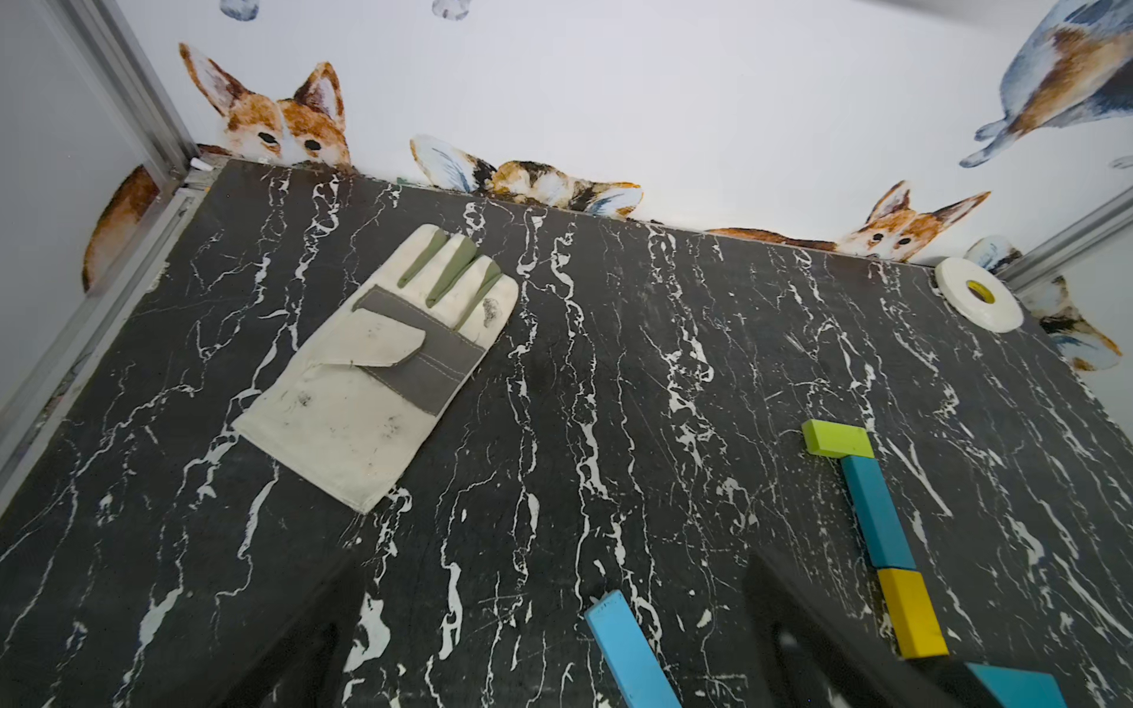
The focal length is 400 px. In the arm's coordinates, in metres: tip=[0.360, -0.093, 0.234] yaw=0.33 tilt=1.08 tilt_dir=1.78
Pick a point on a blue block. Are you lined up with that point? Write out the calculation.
Blue block: at (627, 652)
Where the gripper would land, going straight down: (485, 611)
Error right in the picture ~ 0.095 m
Error up in the picture ~ -0.022 m
Picture right, in the arm's axes = (cos(yaw), sin(yaw)) = (cos(0.33), sin(0.33)) = (0.946, 0.324)
Picture up, in the arm's axes = (-sin(yaw), cos(yaw)) = (-0.324, 0.946)
Move = error right * picture right + error up * picture up = 0.095 * (0.946, 0.324) + (-0.022) * (-0.324, 0.946) = (0.097, 0.010) m
Target = tip + move = (0.360, -0.093) + (0.097, 0.010) = (0.457, -0.083) m
Distance to move = sqrt(0.097**2 + 0.010**2) = 0.098 m
Lined up (within 0.02 m)? 0.098 >= 0.02, so no
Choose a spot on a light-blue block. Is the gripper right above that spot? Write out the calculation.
Light-blue block: at (1005, 682)
Where the gripper would land, going straight down: (485, 611)
Error right in the picture ~ 0.397 m
Error up in the picture ~ -0.042 m
Picture right, in the arm's axes = (cos(yaw), sin(yaw)) = (cos(0.33), sin(0.33)) = (0.946, 0.324)
Picture up, in the arm's axes = (-sin(yaw), cos(yaw)) = (-0.324, 0.946)
Move = error right * picture right + error up * picture up = 0.397 * (0.946, 0.324) + (-0.042) * (-0.324, 0.946) = (0.389, 0.089) m
Target = tip + move = (0.360, -0.093) + (0.389, 0.089) = (0.749, -0.004) m
Distance to move = sqrt(0.389**2 + 0.089**2) = 0.399 m
Lined up (within 0.02 m)? 0.399 >= 0.02, so no
